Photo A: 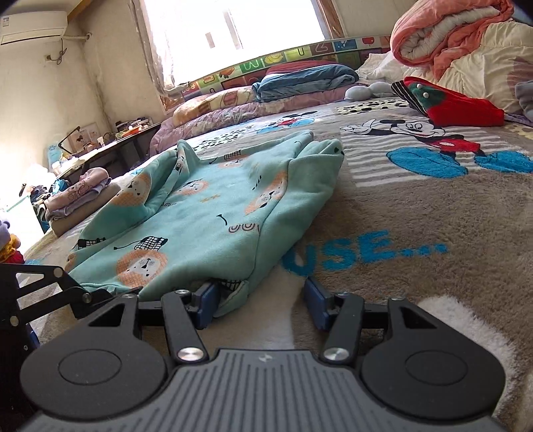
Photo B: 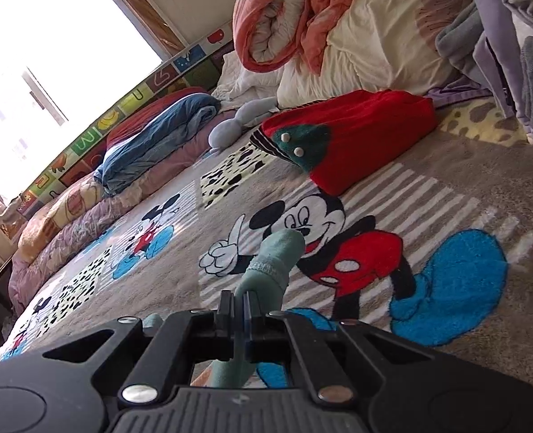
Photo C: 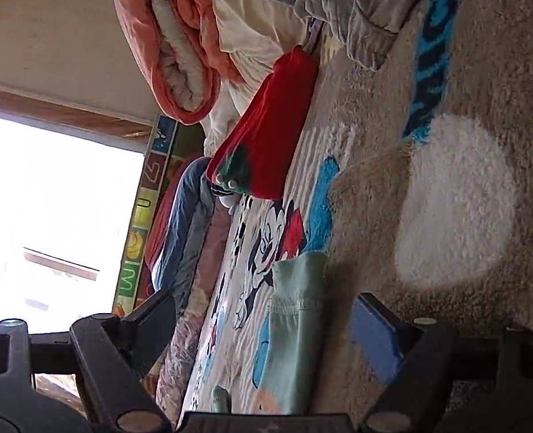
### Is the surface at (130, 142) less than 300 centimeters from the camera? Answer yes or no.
Yes.

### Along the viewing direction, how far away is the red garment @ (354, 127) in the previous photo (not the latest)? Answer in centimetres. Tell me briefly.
42.2 centimeters.

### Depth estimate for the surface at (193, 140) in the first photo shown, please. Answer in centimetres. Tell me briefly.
Looks like 130.4 centimeters.

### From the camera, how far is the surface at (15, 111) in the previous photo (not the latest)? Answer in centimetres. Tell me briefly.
Roughly 147.8 centimeters.

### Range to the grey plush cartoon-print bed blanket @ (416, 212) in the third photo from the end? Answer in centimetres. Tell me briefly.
Maybe 17.7 centimeters.

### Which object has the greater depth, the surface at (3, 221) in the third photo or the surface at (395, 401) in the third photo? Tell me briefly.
Farther: the surface at (3, 221) in the third photo

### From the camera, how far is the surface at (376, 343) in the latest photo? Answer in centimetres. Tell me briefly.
I'd say 10.6 centimeters.

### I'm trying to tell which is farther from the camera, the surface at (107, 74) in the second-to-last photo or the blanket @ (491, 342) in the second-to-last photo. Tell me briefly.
I'd go with the surface at (107, 74) in the second-to-last photo.

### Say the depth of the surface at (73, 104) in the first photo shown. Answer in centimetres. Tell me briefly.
It's roughly 162.4 centimeters from the lens.

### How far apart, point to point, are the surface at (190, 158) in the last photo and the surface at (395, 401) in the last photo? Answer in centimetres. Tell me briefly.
Looks like 188.1 centimeters.

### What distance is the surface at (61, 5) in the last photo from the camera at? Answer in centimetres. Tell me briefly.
Roughly 175.3 centimeters.

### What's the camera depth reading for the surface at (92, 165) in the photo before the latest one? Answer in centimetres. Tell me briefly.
Around 161.1 centimeters.

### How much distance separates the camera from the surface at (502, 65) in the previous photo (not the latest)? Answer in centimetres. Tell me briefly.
The depth is 24.2 centimeters.

